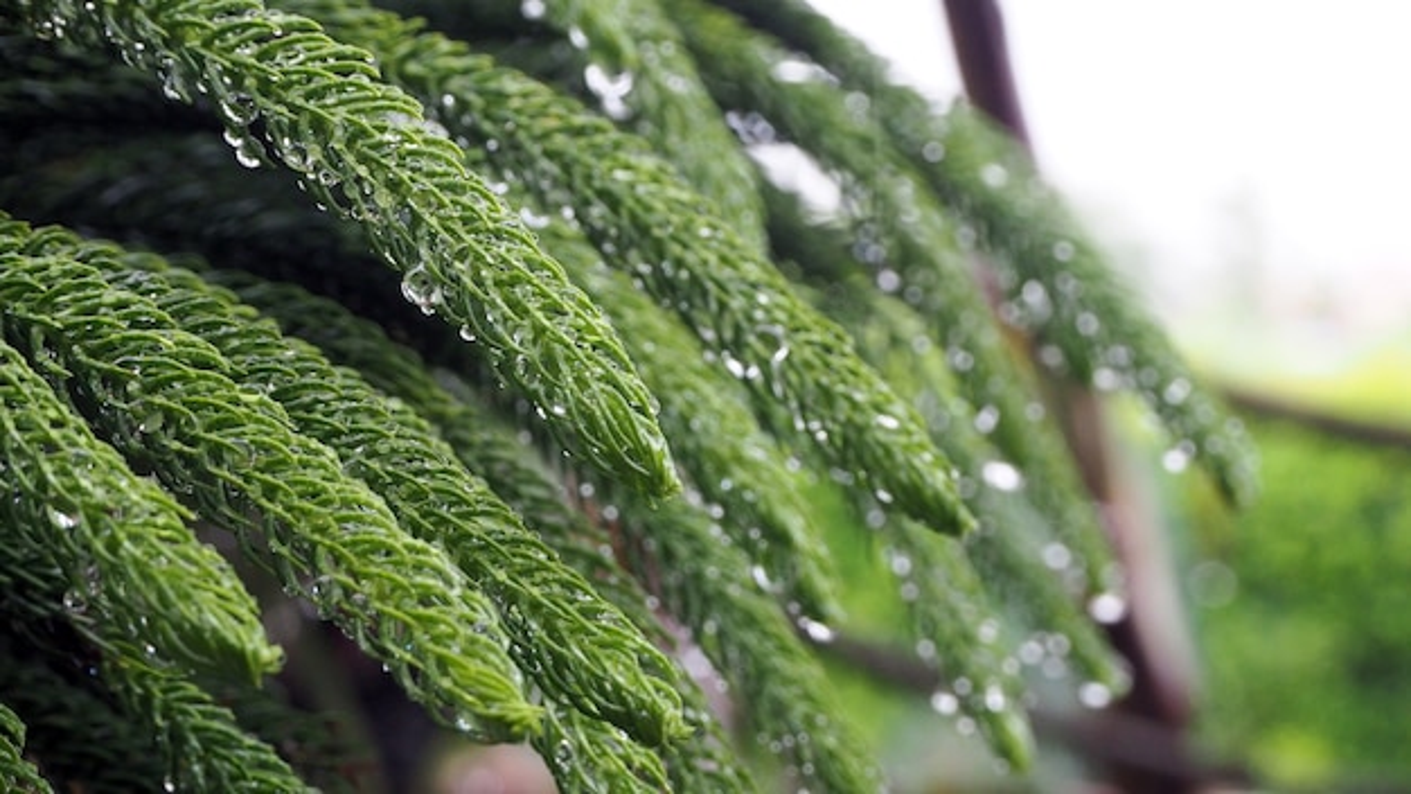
- From this vantage point, how far off is the evergreen sprig @ [427, 501]?
- The depth is 26.4 cm.
